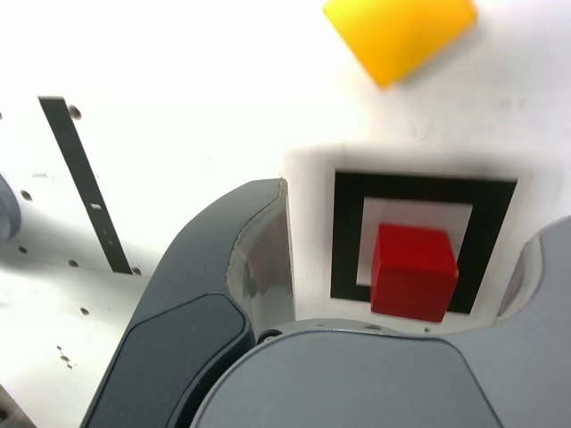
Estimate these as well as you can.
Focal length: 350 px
* **the yellow cube at pixel (400,31) vs the narrow black strip at pixel (85,183) nearer camera:** The yellow cube.
* **the spot at pixel (62,297) vs the red cube at pixel (412,273) nearer camera:** The red cube at pixel (412,273).
* **the spot at pixel (62,283) vs the spot at pixel (161,330) nearer camera:** The spot at pixel (161,330).
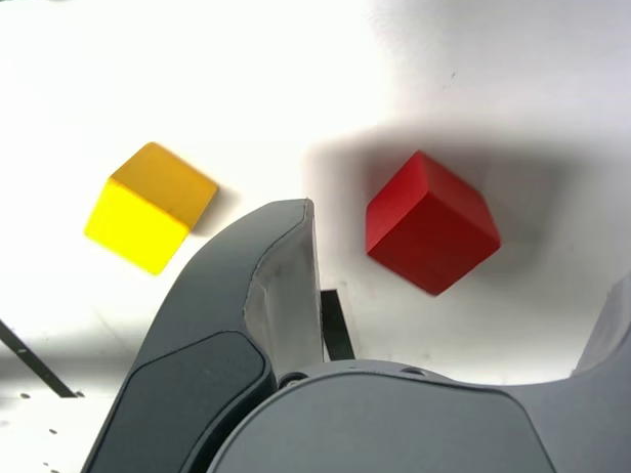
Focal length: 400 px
* **the spot at pixel (348,257) vs the red cube at pixel (431,220) nearer camera:** The red cube at pixel (431,220).
* **the spot at pixel (122,343) vs the spot at pixel (210,53) nearer camera:** The spot at pixel (210,53).
* **the spot at pixel (389,338) vs the spot at pixel (336,25) nearer camera:** The spot at pixel (336,25).
